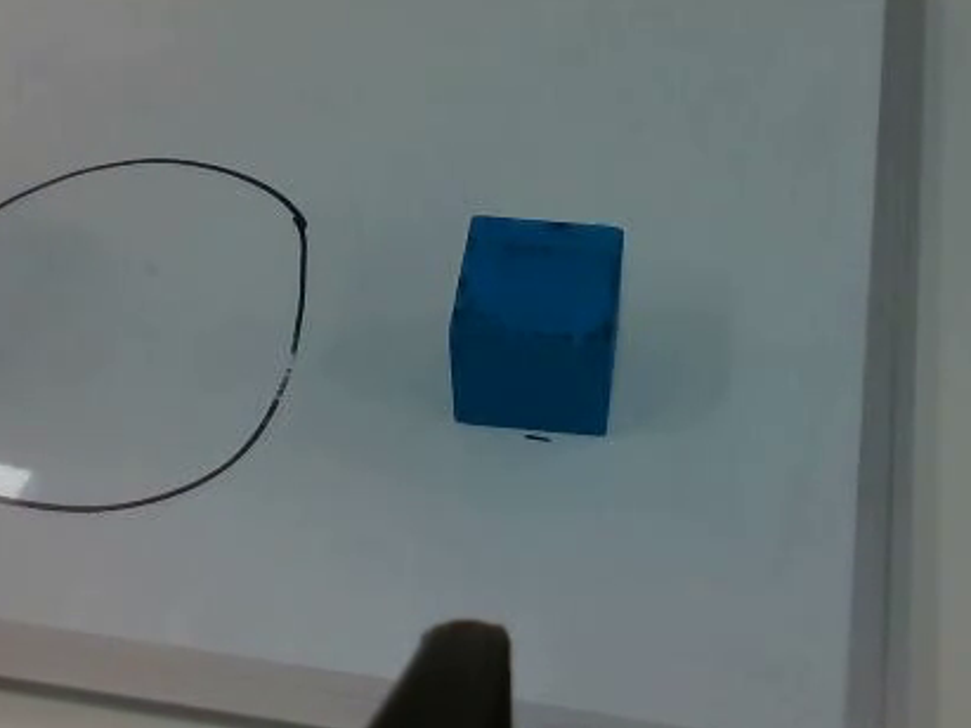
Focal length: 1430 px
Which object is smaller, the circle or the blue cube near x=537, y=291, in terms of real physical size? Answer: The blue cube.
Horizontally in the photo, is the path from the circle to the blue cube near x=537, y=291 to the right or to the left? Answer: Right.
